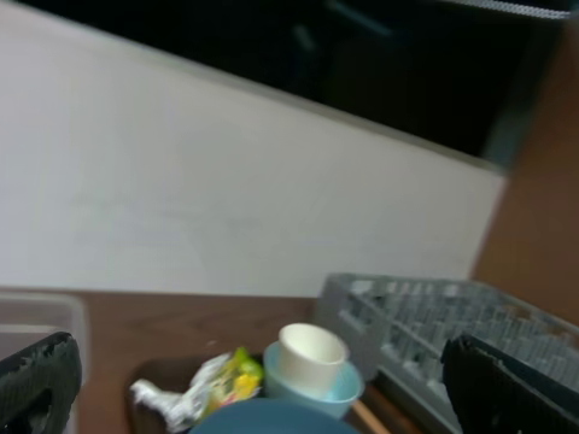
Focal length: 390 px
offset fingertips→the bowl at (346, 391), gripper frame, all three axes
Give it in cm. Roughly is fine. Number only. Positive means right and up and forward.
+10, -30, +24
